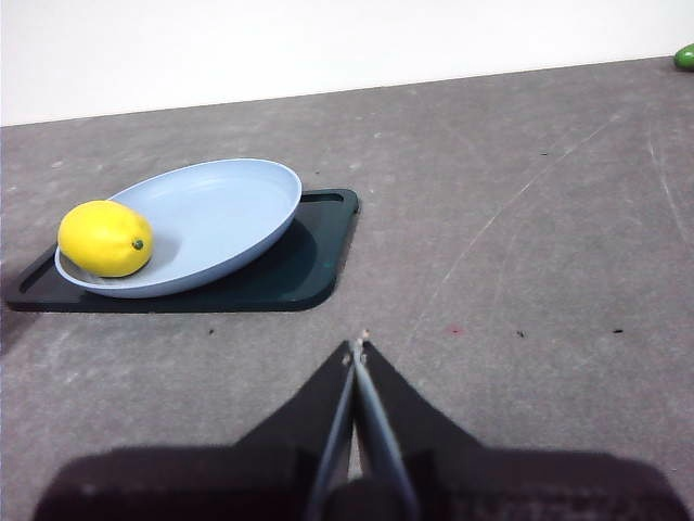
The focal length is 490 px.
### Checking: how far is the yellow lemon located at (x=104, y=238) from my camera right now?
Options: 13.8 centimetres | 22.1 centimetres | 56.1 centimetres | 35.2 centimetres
35.2 centimetres

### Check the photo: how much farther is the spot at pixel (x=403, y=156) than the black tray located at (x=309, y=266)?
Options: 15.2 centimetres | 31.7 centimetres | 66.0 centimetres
15.2 centimetres

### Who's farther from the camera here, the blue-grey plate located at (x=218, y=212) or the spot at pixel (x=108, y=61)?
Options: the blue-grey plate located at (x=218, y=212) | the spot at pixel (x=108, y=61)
the spot at pixel (x=108, y=61)

